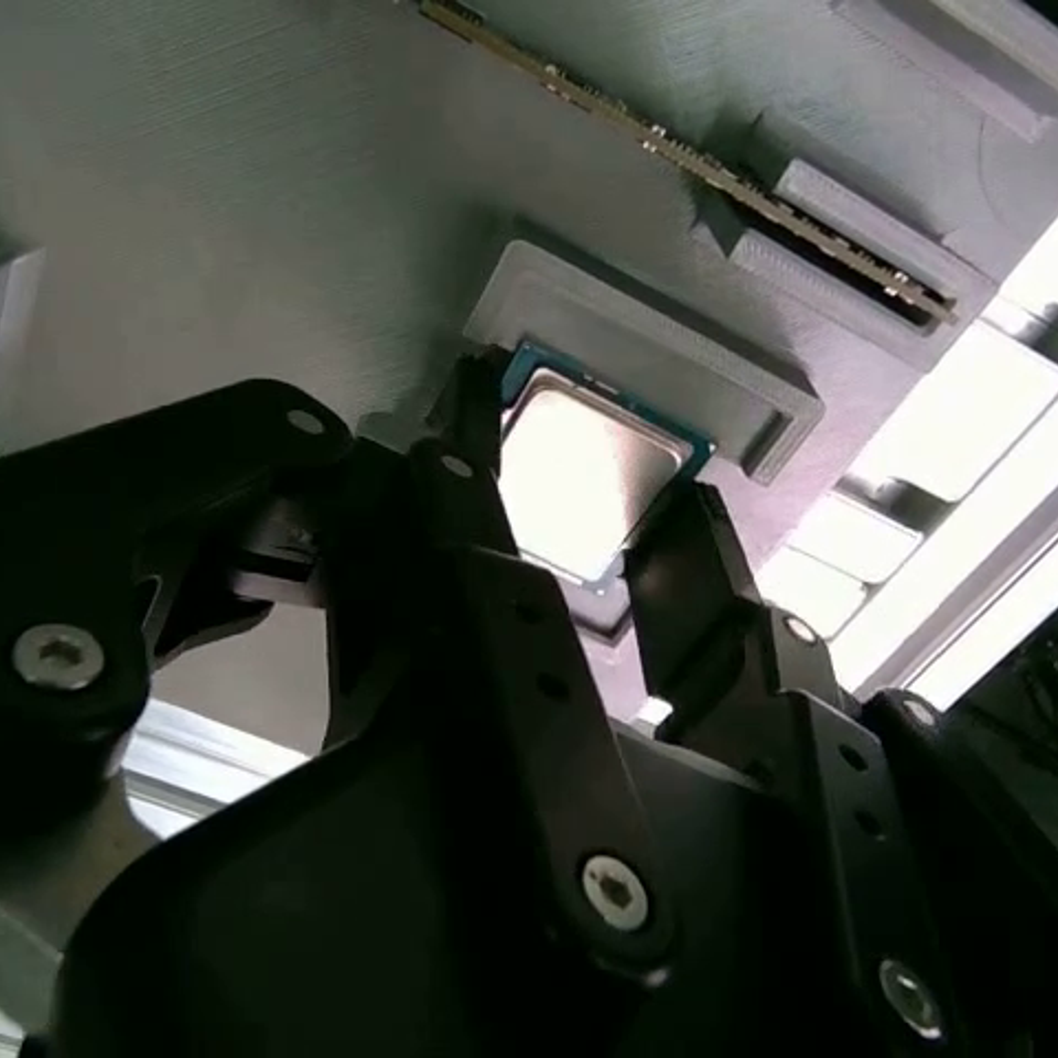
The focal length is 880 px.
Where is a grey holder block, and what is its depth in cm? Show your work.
Position in the image: (552, 296)
Opposite edges: (489, 277), (807, 435)
Size in the image = √((807 − 489)² + (435 − 277)²) = 355 px
Actual size ≈ 5.8 cm
Depth = focal length × actual size / size in the image = 880 × 5.8 / 355 = 14.4 cm
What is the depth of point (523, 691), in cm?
7.8
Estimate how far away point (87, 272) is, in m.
0.145
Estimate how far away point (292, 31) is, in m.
0.125
